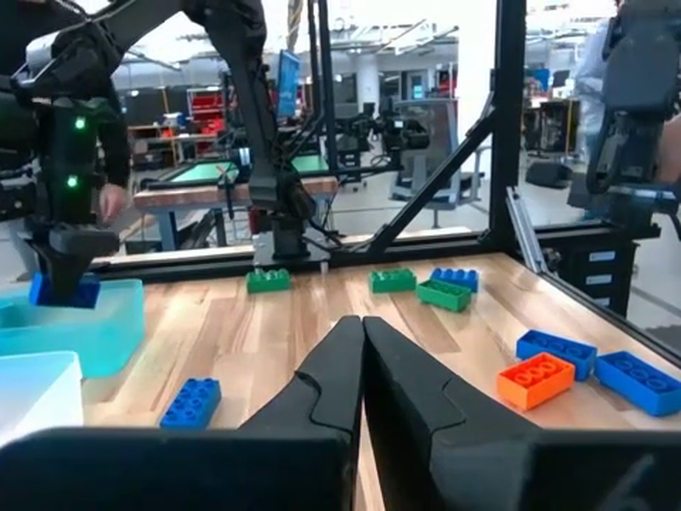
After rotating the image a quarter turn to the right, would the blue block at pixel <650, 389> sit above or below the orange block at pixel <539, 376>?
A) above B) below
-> B
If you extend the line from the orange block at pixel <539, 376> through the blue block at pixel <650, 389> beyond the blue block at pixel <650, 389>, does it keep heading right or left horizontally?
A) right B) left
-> A
